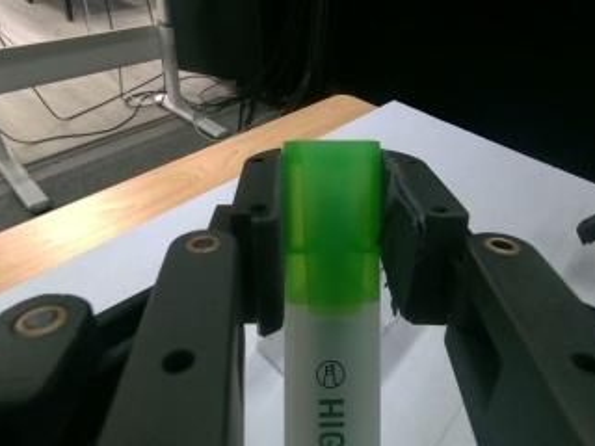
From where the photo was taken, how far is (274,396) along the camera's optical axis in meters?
0.264

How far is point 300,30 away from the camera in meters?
1.575

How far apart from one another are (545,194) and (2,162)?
164.8 centimetres

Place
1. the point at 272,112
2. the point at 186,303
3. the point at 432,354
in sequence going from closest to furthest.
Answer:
the point at 186,303 < the point at 432,354 < the point at 272,112

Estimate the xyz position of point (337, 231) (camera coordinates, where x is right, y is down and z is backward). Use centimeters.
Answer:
(1.0, 0.2, -10.6)

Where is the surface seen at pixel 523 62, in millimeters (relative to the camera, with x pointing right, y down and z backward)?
(586, -418, -1030)

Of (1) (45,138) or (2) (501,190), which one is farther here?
(1) (45,138)

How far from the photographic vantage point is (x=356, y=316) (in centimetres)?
10.8

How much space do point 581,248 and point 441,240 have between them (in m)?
0.404

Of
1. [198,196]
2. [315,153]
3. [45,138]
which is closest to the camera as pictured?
[315,153]

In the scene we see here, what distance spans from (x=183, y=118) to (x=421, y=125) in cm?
148.7

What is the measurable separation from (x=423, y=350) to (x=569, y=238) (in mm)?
233

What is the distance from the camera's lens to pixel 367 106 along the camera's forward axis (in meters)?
0.665

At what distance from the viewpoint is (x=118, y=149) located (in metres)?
1.621

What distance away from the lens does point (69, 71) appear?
4.822 feet

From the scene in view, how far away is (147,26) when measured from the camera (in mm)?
1620

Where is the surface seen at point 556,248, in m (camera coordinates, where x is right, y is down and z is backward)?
(0.258, 0.025, -0.395)

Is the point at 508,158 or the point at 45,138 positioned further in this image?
the point at 45,138

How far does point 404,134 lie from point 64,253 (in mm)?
430

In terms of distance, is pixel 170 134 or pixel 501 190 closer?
pixel 501 190

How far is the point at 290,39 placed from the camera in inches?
64.14

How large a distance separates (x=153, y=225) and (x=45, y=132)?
1.621 m

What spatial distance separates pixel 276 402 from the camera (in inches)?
10.31
